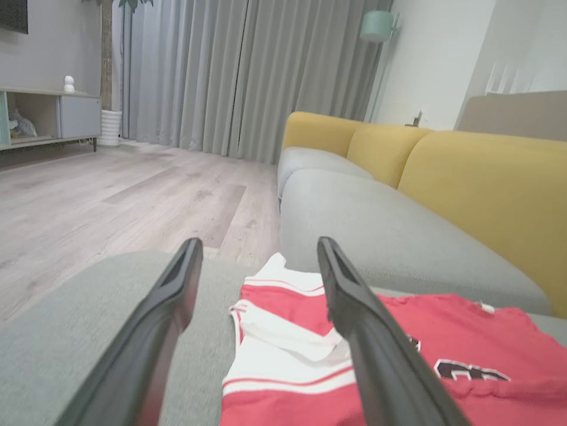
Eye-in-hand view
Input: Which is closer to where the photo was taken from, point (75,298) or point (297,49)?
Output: Point (75,298).
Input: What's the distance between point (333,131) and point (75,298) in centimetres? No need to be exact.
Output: 272 centimeters.
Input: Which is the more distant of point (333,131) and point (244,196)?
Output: Point (333,131).
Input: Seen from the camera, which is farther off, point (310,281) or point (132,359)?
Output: Point (310,281).
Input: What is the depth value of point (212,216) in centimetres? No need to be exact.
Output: 160 centimeters.
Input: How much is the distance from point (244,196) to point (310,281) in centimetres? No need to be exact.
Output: 173 centimeters.
